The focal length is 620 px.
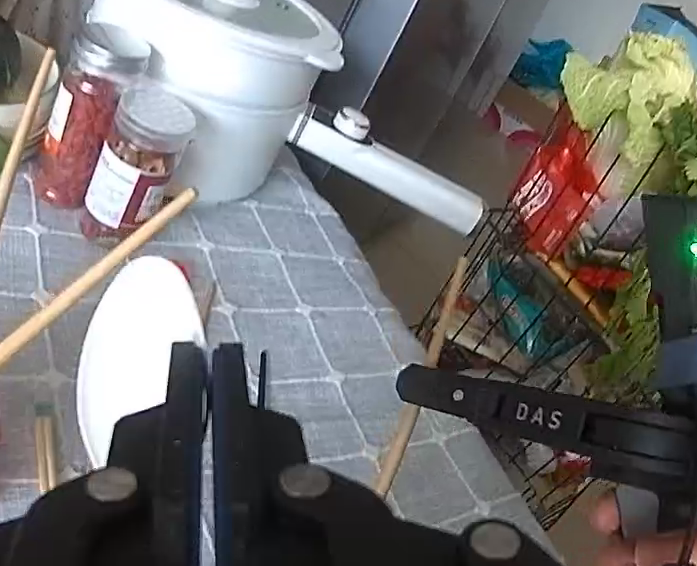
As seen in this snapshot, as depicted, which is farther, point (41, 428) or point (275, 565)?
point (41, 428)

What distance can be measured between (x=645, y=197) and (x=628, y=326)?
0.285m

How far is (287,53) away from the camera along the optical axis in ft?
1.485

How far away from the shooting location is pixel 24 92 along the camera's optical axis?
1.438 ft

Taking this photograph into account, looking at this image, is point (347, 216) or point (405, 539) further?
point (347, 216)

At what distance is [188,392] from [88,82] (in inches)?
14.22

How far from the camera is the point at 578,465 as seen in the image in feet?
1.946

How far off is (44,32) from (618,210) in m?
0.687

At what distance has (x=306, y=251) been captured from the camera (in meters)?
0.583

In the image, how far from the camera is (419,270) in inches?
52.09

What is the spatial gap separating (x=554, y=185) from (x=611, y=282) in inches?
4.36

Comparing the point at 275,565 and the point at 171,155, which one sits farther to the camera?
the point at 171,155

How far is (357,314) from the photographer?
1.799 feet

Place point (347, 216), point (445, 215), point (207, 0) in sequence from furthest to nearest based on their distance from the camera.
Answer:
point (347, 216) → point (445, 215) → point (207, 0)

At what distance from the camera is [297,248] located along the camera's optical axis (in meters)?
0.581

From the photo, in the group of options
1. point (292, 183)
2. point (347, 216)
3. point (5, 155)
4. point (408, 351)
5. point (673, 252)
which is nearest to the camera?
point (673, 252)

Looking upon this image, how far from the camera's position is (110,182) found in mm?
414

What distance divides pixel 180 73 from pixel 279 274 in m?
0.194

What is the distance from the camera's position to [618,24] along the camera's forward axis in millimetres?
2496

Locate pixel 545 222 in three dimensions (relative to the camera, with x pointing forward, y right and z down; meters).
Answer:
(0.592, 0.199, -0.055)

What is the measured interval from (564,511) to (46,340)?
0.562m

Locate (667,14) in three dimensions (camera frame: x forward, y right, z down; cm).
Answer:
(108.9, 70.9, -52.1)

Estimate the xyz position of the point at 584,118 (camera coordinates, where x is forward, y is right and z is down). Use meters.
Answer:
(0.494, 0.210, -0.133)
